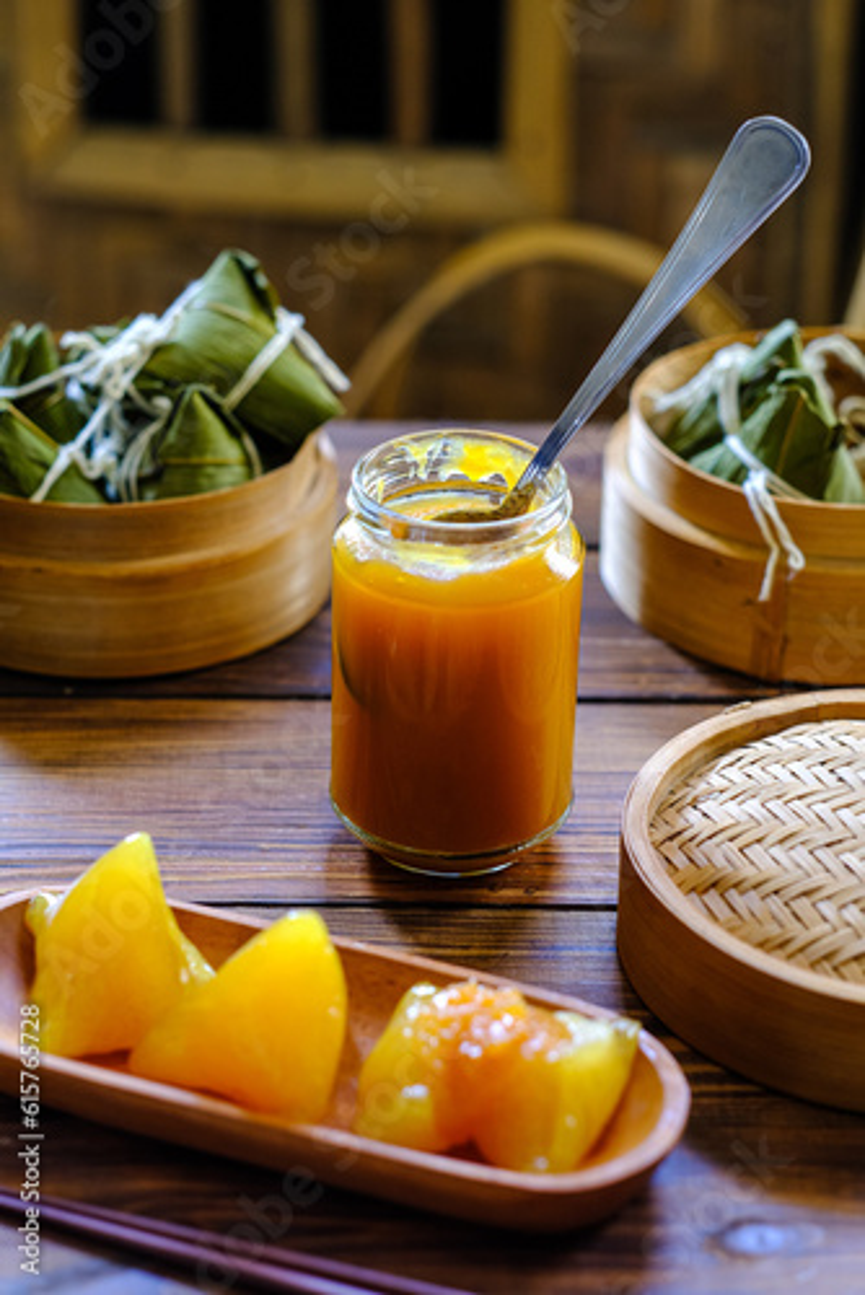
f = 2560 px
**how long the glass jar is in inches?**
4.5 in

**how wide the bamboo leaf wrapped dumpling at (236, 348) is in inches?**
2.3 in

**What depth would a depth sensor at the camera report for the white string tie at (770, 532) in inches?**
30.5 in

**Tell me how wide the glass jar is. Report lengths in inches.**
2.5 in

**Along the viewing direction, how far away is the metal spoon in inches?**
26.0 in

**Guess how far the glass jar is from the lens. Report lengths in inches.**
26.0 in

